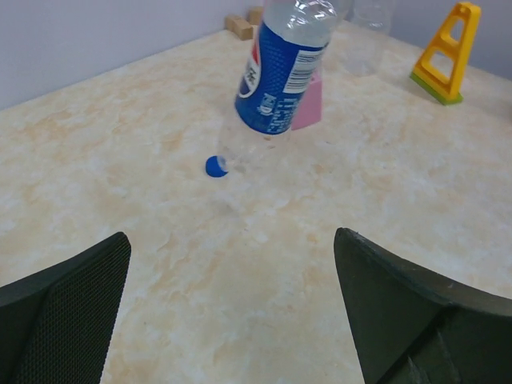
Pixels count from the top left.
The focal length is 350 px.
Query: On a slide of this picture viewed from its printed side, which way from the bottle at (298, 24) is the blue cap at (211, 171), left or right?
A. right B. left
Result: B.
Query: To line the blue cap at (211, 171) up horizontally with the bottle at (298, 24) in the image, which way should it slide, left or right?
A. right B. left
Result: A.
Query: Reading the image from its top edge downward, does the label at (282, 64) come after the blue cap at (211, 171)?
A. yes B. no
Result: B.
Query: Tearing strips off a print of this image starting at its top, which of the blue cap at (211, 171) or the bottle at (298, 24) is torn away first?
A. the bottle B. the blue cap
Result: A.
